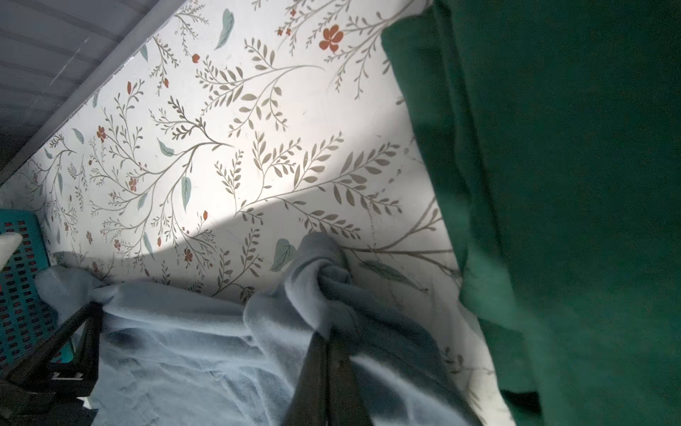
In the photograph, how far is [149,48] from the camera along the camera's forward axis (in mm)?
221

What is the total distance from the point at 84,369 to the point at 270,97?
345 mm

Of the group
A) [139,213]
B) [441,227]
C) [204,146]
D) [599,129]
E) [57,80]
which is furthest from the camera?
[57,80]

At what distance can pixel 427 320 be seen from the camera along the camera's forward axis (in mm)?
145

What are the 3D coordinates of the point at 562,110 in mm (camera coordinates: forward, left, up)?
(77, -75, 29)

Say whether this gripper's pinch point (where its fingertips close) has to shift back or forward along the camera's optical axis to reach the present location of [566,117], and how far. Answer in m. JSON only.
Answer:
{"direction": "back", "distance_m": 0.018}

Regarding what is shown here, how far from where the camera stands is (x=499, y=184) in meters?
0.084

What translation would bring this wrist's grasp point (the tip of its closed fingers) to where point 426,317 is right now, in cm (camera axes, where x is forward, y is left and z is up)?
(5.1, -6.1, -1.2)

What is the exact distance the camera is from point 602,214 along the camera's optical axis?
7.5cm

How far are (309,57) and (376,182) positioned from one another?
87mm

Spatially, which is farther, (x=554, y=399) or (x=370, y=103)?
(x=370, y=103)

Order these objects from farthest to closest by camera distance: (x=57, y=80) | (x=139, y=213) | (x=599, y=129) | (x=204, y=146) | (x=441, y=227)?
1. (x=57, y=80)
2. (x=139, y=213)
3. (x=204, y=146)
4. (x=441, y=227)
5. (x=599, y=129)

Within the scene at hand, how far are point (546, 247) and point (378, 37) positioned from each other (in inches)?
4.92

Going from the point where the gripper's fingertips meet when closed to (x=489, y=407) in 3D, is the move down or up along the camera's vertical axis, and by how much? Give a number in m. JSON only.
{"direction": "down", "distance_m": 0.057}

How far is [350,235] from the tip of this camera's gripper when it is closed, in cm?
7.5

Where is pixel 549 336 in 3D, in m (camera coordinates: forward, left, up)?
(0.084, -0.078, -0.042)

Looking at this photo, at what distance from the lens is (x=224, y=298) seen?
22.4 centimetres

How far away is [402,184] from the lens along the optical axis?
0.141 m

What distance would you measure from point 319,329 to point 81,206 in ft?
1.365

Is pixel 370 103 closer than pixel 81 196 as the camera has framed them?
Yes

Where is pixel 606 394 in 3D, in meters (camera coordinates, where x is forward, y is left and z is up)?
(0.080, -0.093, -0.058)

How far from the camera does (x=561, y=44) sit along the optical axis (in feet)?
0.247

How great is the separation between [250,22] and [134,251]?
10.65 inches

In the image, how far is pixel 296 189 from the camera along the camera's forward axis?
6.82 inches

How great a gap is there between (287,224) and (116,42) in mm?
298

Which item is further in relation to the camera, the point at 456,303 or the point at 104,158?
the point at 104,158

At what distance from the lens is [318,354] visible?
78 millimetres
